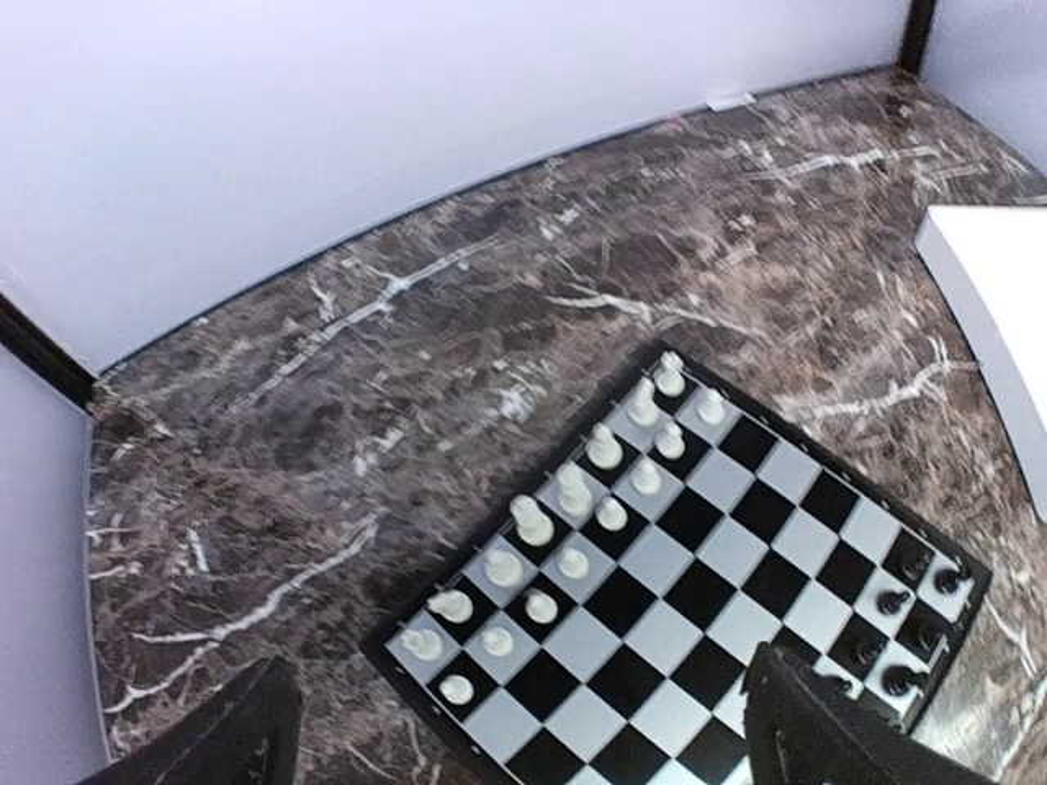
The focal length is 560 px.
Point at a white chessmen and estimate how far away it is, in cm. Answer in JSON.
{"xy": [606, 450], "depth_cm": 33.5}
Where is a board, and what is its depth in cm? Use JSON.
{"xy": [764, 540], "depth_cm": 29.4}
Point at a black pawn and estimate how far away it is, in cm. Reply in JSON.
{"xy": [900, 679], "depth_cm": 23.0}
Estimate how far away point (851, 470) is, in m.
0.30
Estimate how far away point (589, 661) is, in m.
0.28
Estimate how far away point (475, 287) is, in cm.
45.6
